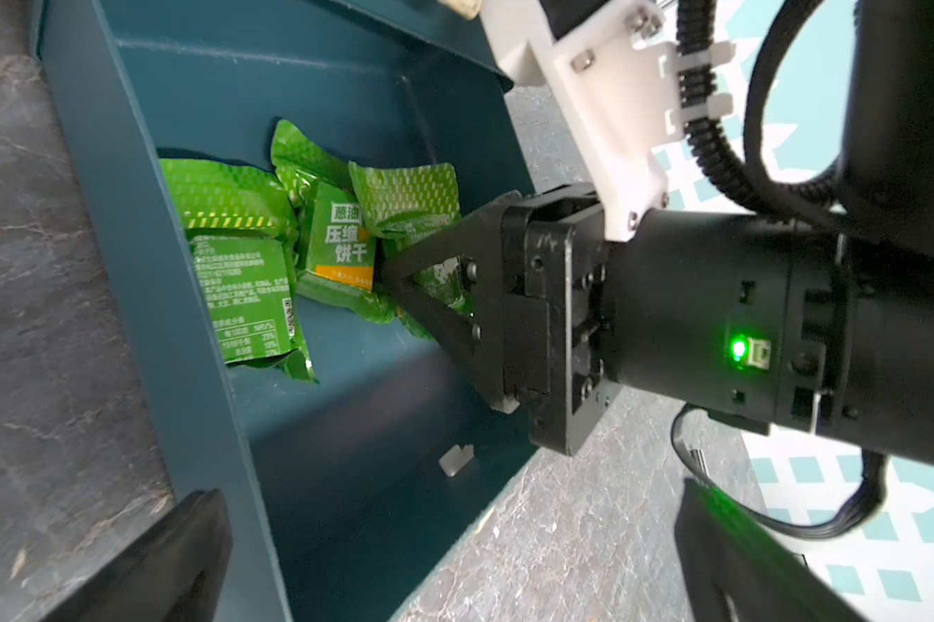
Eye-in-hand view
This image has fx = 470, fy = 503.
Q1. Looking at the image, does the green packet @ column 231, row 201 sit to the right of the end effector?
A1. no

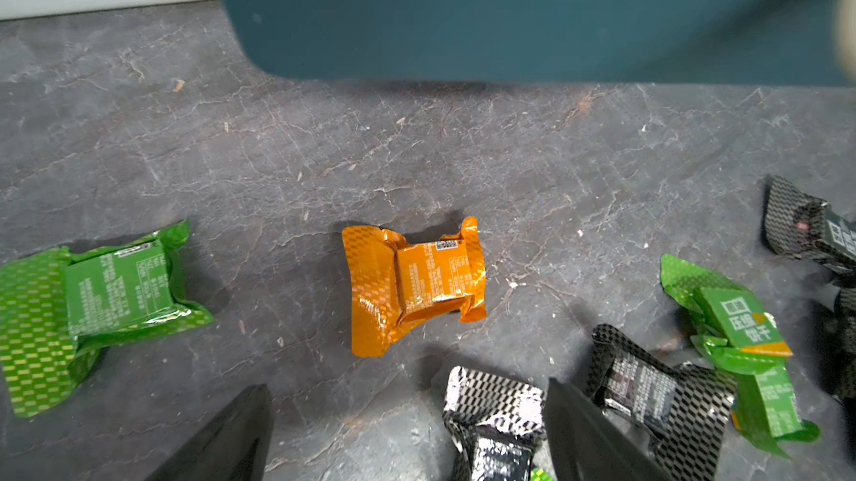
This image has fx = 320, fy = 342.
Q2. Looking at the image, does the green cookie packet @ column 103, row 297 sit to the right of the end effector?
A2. no

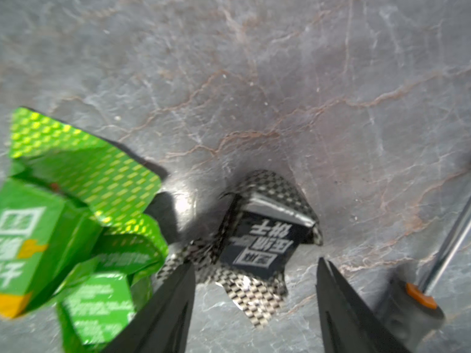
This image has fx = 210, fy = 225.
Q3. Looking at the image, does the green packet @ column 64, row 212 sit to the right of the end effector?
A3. no

